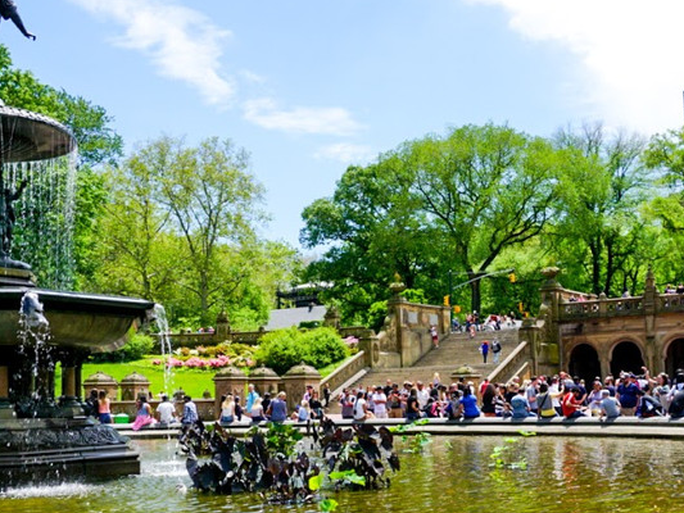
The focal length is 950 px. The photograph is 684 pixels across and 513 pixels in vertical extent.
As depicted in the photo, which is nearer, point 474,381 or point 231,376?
point 231,376

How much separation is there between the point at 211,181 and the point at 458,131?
16564 millimetres

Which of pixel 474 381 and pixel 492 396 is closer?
pixel 492 396

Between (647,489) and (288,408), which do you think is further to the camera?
(288,408)

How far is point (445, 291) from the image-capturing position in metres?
62.3

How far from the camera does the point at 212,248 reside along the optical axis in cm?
5863

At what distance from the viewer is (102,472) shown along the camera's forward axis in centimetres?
1205

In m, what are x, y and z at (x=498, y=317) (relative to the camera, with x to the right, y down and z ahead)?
(8.87, 3.46, 53.58)

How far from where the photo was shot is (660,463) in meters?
12.3

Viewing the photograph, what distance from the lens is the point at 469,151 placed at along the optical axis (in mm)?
61216

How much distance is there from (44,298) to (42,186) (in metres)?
34.0

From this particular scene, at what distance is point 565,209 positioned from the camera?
58737 mm

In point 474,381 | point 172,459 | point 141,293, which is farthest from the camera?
point 141,293

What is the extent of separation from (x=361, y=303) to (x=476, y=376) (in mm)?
25155

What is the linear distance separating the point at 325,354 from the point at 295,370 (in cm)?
1414

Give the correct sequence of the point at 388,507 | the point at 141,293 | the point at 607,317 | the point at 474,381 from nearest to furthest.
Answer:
the point at 388,507
the point at 474,381
the point at 607,317
the point at 141,293

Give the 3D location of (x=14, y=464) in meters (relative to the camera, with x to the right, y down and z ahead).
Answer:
(-3.83, 2.44, 11.09)

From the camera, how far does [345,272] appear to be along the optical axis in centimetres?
6649

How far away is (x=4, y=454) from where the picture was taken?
11.2m

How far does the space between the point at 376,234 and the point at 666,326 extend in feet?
72.9

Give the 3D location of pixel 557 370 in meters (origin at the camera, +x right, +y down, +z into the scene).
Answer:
(10.44, 5.50, 45.74)

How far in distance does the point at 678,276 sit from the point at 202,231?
29991mm

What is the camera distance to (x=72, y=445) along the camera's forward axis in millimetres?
11989
